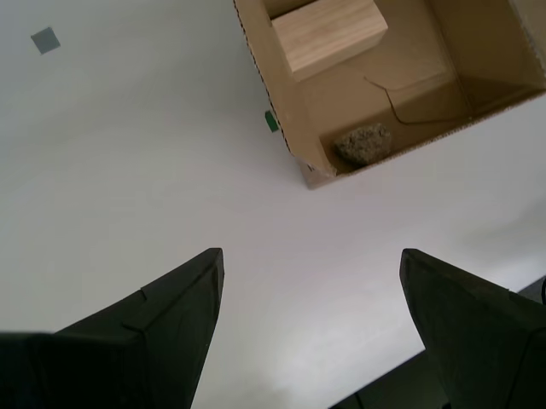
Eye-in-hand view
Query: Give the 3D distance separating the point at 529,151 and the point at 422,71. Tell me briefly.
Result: Straight line: 177 mm.
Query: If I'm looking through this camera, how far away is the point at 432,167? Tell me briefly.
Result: About 414 mm.
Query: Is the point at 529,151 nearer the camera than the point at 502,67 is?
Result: no
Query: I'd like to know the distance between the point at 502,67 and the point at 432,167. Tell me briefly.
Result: Approximately 126 mm.
